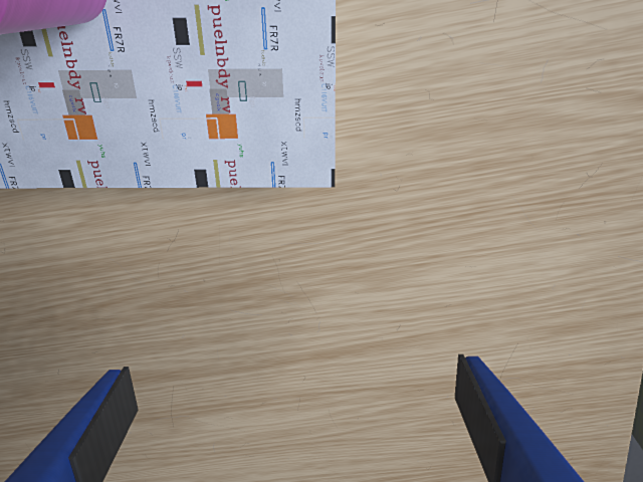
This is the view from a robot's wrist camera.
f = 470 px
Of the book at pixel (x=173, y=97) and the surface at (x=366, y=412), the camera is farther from the surface at (x=366, y=412).
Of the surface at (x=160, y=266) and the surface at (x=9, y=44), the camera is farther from the surface at (x=160, y=266).
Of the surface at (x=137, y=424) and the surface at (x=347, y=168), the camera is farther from the surface at (x=137, y=424).
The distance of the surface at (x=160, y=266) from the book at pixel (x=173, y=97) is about 11 centimetres.
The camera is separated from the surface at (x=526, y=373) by 28 centimetres.
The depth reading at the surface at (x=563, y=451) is 32 centimetres.
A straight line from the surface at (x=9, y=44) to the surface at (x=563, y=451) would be 37 centimetres long.
